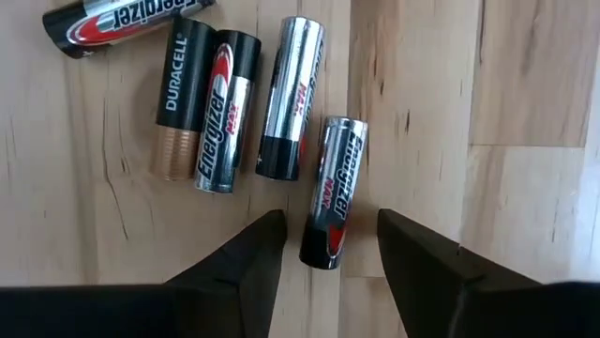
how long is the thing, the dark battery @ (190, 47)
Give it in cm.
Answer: close to 4.6 cm
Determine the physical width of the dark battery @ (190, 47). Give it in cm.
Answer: It's about 1.3 cm across.
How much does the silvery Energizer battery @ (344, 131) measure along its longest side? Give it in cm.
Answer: Maybe 4.6 cm.
